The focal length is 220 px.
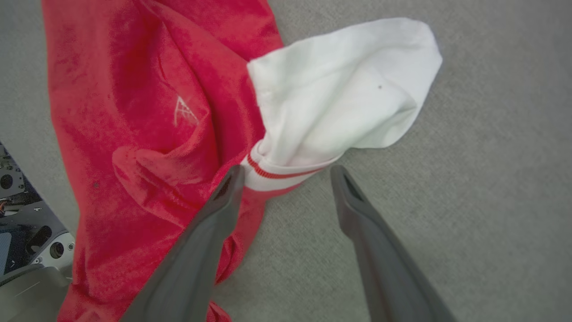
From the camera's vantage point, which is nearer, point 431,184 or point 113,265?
point 113,265

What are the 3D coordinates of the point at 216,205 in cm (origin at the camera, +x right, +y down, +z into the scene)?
(-2.6, 1.7, 8.2)

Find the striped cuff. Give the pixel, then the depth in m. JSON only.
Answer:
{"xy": [277, 171], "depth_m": 0.103}

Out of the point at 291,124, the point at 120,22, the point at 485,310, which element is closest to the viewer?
the point at 291,124

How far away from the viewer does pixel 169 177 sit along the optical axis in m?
0.118

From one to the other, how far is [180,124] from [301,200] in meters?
0.089

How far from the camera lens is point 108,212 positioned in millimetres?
124

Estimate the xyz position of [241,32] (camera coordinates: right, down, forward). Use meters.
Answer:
(-0.028, -0.081, 0.139)

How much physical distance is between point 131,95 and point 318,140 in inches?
4.44

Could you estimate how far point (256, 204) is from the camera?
134 mm

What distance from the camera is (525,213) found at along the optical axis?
15.2 centimetres

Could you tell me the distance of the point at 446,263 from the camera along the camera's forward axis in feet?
0.484

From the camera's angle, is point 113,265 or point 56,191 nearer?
point 113,265

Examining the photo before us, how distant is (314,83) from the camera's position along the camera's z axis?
0.100m

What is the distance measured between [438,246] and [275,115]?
14.6 cm

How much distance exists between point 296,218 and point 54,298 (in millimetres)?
385

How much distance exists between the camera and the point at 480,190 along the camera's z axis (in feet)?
0.493

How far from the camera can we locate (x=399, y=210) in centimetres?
14.8
